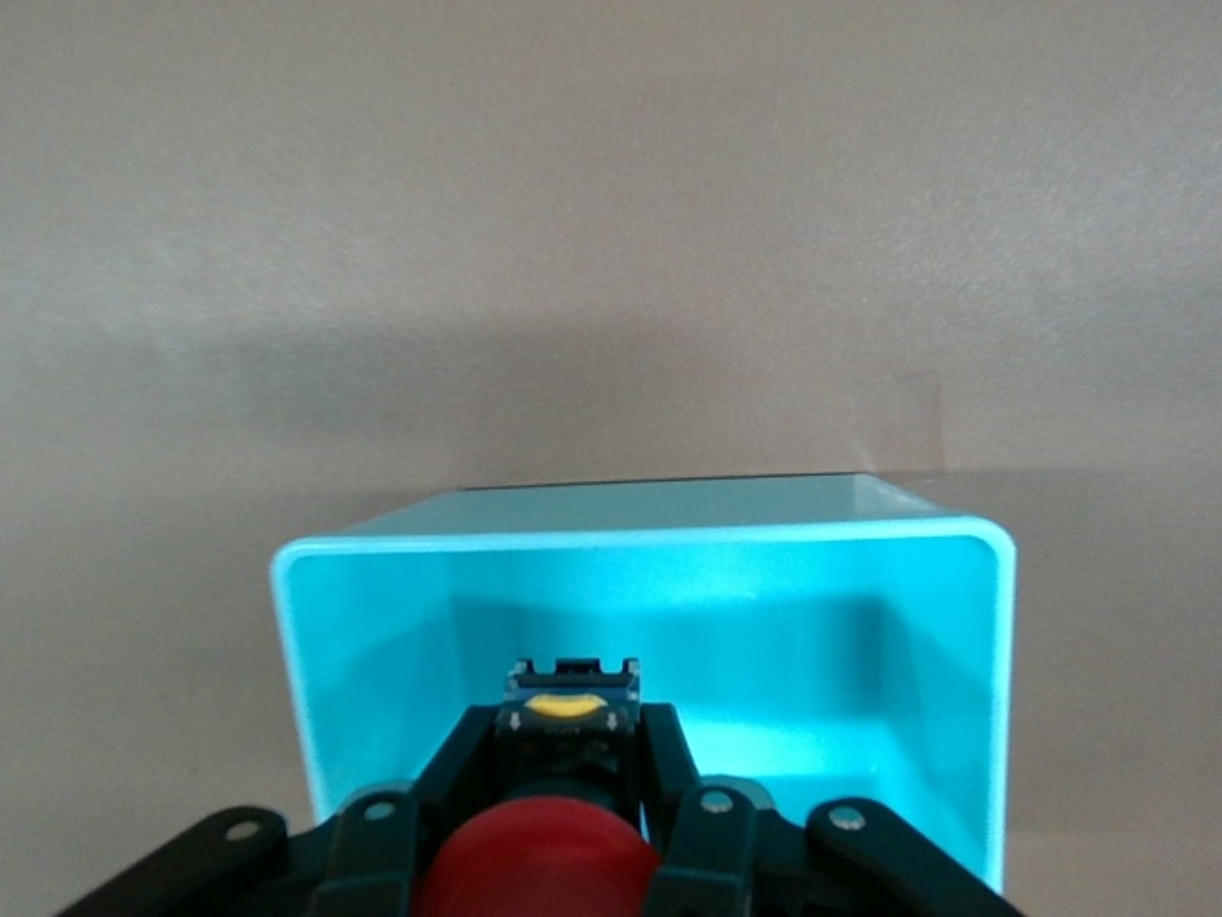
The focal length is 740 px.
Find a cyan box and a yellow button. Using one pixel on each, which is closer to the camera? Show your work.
Cyan box: at (821, 619), depth ~ 21.4 cm
Yellow button: at (548, 705), depth ~ 14.6 cm
Comparison: 14.6 < 21.4
Answer: yellow button
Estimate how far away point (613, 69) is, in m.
0.19
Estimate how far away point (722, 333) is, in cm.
20.1
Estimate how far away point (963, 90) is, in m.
0.18
